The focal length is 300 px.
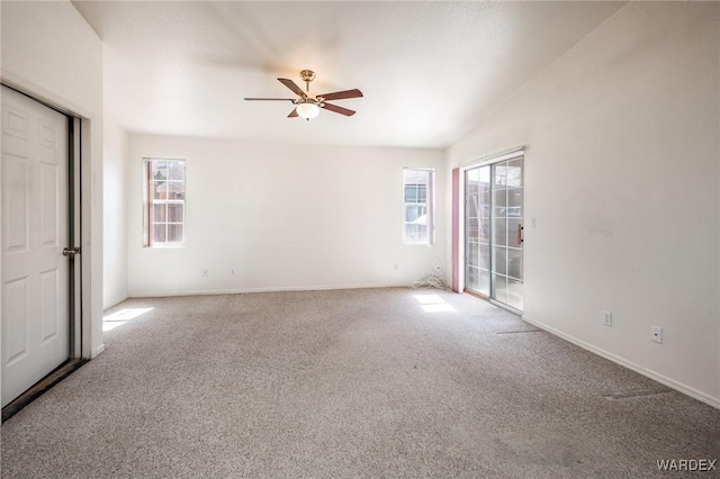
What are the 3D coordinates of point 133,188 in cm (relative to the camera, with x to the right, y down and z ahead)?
(-350, -79, 462)

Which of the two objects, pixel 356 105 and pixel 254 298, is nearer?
pixel 356 105

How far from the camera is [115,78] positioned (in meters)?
3.10

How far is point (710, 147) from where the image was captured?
1.93 meters

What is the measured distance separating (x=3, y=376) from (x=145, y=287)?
314 cm

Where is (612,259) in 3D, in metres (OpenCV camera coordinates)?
(2.17, 0.17, 2.58)

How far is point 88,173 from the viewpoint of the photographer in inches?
96.9

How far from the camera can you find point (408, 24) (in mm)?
2453

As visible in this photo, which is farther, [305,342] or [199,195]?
[199,195]

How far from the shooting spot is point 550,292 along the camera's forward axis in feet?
10.7

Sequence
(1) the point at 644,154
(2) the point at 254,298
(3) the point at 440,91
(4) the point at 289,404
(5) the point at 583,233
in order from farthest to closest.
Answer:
(2) the point at 254,298 > (3) the point at 440,91 > (5) the point at 583,233 > (1) the point at 644,154 > (4) the point at 289,404

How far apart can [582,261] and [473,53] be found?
2.24 meters

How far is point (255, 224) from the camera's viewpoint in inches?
199

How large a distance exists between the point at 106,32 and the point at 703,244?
473cm

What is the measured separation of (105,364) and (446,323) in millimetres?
3284

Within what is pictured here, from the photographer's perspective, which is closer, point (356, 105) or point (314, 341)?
point (314, 341)

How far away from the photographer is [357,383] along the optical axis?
2180mm

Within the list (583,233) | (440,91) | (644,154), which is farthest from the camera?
(440,91)

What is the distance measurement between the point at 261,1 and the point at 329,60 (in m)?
0.77

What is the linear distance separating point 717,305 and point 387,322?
263cm

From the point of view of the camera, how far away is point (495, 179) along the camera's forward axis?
14.0 feet

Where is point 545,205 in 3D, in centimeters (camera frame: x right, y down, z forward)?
(204, -38, 330)

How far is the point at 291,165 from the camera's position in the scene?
5152 mm
